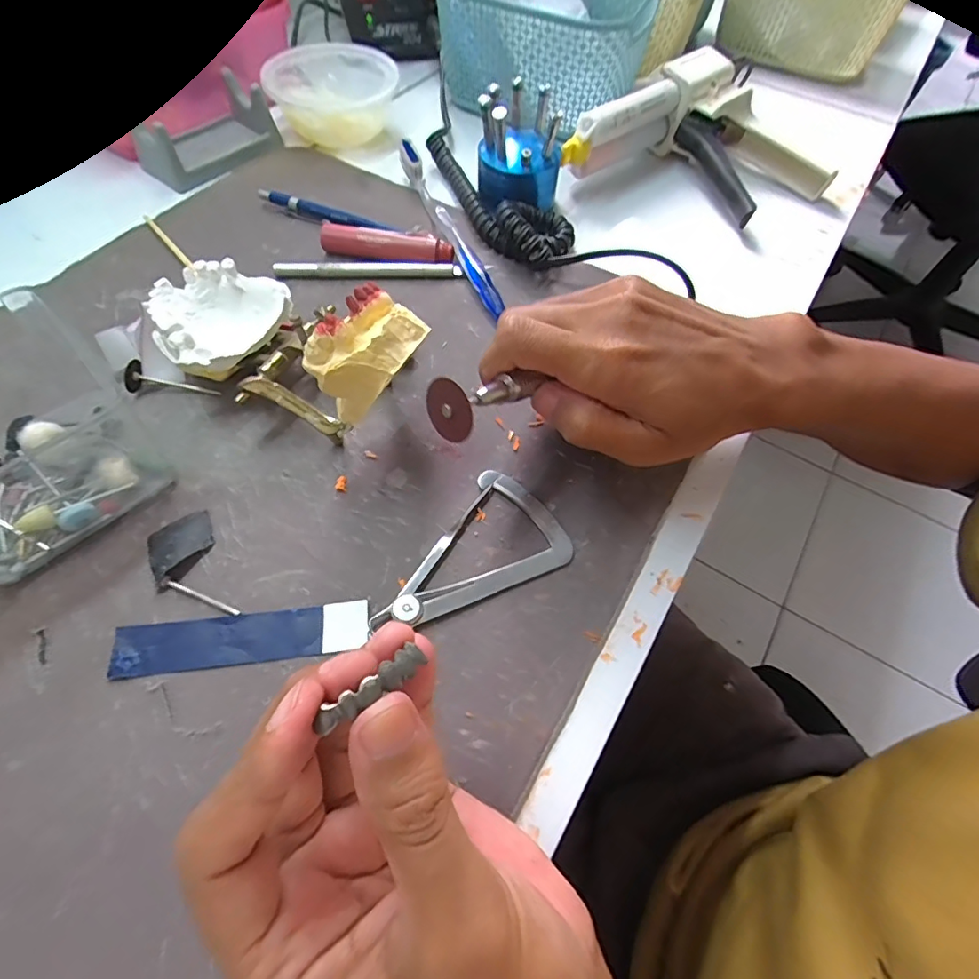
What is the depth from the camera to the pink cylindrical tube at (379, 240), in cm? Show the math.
Opposite edges: (319, 238), (454, 254)
Physical span across the line of sight ≈ 9.0 cm
Span in the image = sqrt((454 - 319)^2 + (254 - 238)^2) = 136 px
Focal length ≈ 510 px
Depth = focal length * physical span / span in the image = 510 * 9.0 / 136 = 33.8 cm
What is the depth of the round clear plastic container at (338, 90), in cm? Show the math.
Opposite edges: (260, 83), (398, 83)
Physical span across the line of sight ≈ 11.3 cm
Span in the image = 398 - 260 = 138 px
Depth = focal length * physical span / span in the image = 510 * 11.3 / 138 = 41.8 cm
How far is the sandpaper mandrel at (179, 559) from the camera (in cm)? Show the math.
Opposite edges: (197, 511), (231, 616)
Physical span across the line of sight ≈ 4.9 cm
Span in the image = sqrt((231 - 197)^2 + (616 - 511)^2) = 110 px
Depth = focal length * physical span / span in the image = 510 * 4.9 / 110 = 22.7 cm
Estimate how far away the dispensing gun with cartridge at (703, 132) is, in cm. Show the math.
Opposite edges: (682, 55), (817, 200)
Physical span across the line of sight ≈ 14.9 cm
Span in the image = sqrt((817 - 682)^2 + (200 - 55)^2) = 198 px
Depth = focal length * physical span / span in the image = 510 * 14.9 / 198 = 38.4 cm
